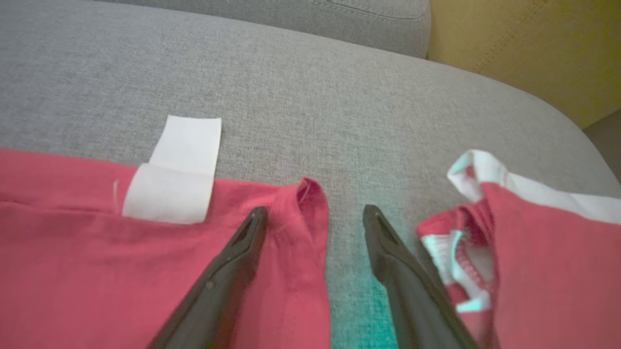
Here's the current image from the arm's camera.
How much is the width of the white tag, in metres? Answer: 0.029 m.
Give me the depth of the yellow backing. Measure in metres. Answer: 0.281 m.
How long would a straight line from the yellow backing to the white tag be, in metres? Answer: 0.405 m.
depth of the white tag
Measure in metres. Answer: 0.097 m.
